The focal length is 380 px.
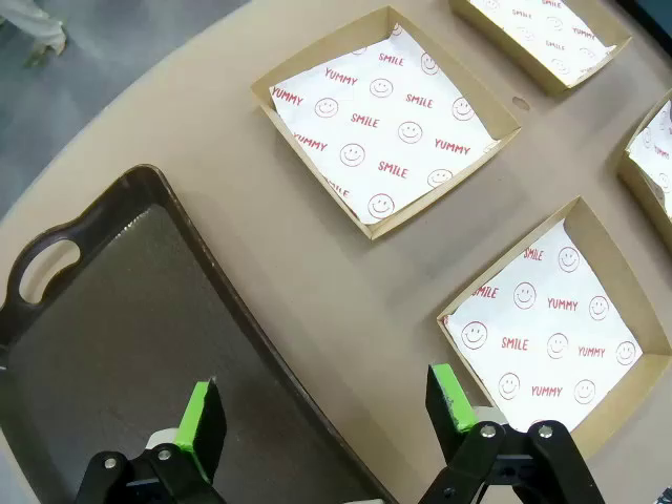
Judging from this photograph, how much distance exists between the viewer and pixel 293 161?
267mm

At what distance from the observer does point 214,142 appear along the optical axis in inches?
10.88

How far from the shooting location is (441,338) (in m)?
0.237

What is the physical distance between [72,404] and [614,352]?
16.95 inches

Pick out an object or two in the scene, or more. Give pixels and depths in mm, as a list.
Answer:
- lined box (552, 326): 230 mm

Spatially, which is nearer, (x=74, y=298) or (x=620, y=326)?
(x=620, y=326)

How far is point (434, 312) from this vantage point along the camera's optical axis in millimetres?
240

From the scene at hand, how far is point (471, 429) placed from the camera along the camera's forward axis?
0.296 ft

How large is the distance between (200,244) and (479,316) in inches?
7.35

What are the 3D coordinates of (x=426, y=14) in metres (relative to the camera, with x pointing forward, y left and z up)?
(0.281, -0.081, 0.214)

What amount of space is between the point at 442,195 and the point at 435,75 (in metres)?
0.099

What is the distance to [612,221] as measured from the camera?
0.237 meters

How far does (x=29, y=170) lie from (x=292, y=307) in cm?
145.6

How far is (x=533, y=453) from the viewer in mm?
79

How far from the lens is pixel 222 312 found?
0.249 meters

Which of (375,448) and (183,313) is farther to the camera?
(183,313)

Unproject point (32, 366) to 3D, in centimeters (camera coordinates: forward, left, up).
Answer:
(25.8, 27.7, -10.1)
